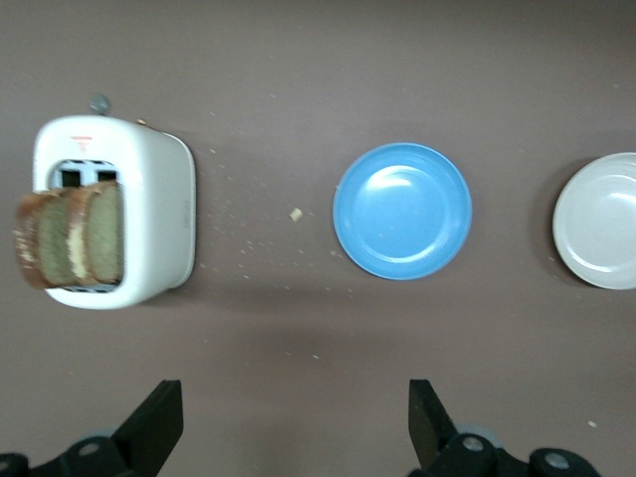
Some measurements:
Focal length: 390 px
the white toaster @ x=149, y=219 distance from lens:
17 in
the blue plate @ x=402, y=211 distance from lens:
22 in
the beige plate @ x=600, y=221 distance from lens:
22 in
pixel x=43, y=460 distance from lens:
25 in
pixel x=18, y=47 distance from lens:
22 in
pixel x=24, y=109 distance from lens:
23 in
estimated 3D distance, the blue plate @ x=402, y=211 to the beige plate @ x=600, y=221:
11 in
